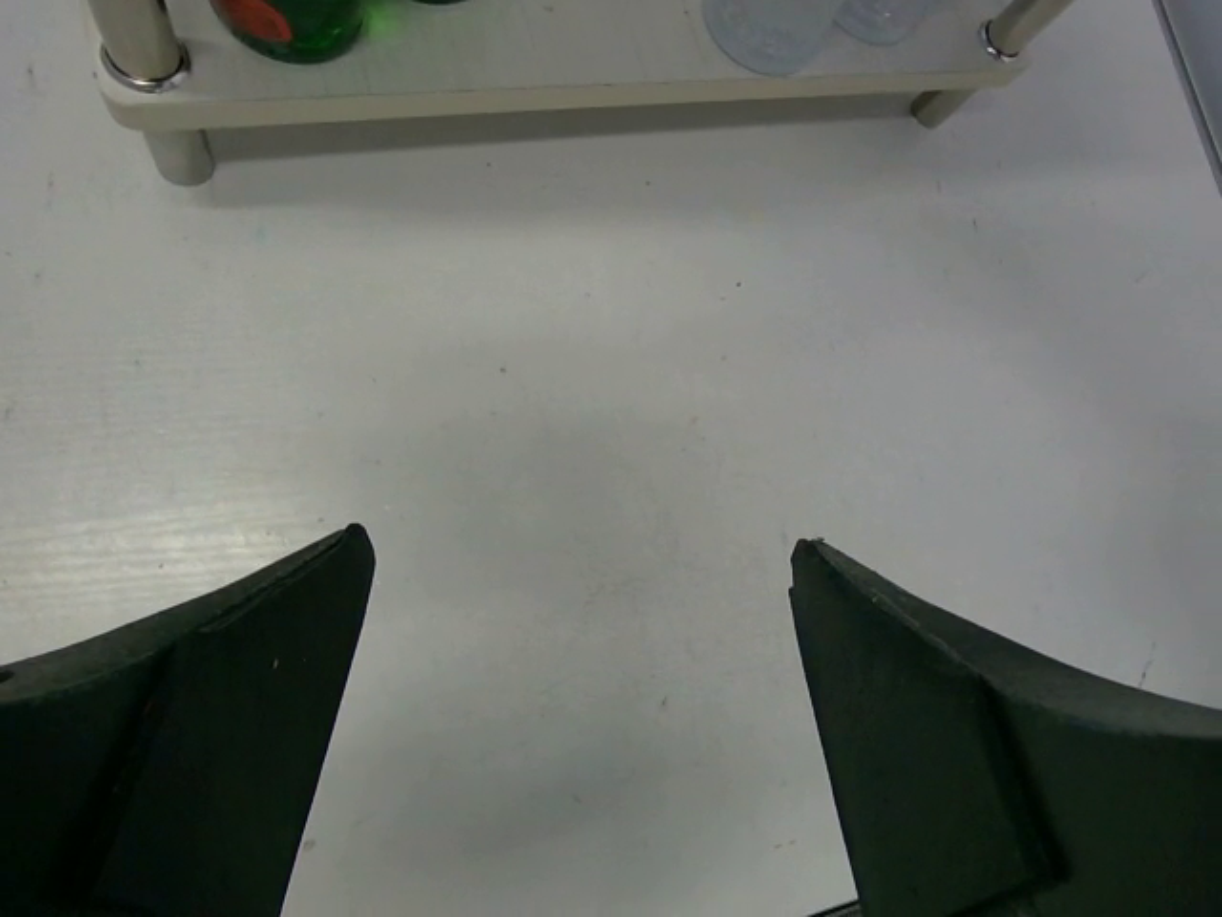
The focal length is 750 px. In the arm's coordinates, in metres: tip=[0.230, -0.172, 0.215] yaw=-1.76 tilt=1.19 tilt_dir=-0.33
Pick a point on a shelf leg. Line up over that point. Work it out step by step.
Shelf leg: pixel (184, 161)
Going straight down, the gripper lands at: (442, 623)
Error right in the picture ≈ -0.132 m
Error up in the picture ≈ 0.196 m
Picture right, in the arm's axes = (cos(yaw), sin(yaw)) = (cos(-1.76), sin(-1.76)) = (-0.188, -0.982)
Picture up, in the arm's axes = (-sin(yaw), cos(yaw)) = (0.982, -0.188)
Move = error right · picture right + error up · picture up = -0.132 · (-0.188, -0.982) + 0.196 · (0.982, -0.188) = (0.217, 0.093) m
Goal = tip + move = (0.230, -0.172) + (0.217, 0.093) = (0.447, -0.079) m
Length of the move = √(0.217² + 0.093²) = 0.236 m
Lined up already (within 0.02 m)? 0.236 ≥ 0.02, so no
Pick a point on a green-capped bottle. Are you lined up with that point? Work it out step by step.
Green-capped bottle: pixel (287, 29)
Going straight down, the gripper lands at: (442, 623)
Error right in the picture ≈ -0.088 m
Error up in the picture ≈ 0.215 m
Picture right, in the arm's axes = (cos(yaw), sin(yaw)) = (cos(-1.76), sin(-1.76)) = (-0.188, -0.982)
Picture up, in the arm's axes = (-sin(yaw), cos(yaw)) = (0.982, -0.188)
Move = error right · picture right + error up · picture up = -0.088 · (-0.188, -0.982) + 0.215 · (0.982, -0.188) = (0.228, 0.046) m
Goal = tip + move = (0.230, -0.172) + (0.228, 0.046) = (0.458, -0.126) m
Length of the move = √(0.228² + 0.046²) = 0.233 m
Lined up (within 0.02 m)? 0.233 ≥ 0.02, so no
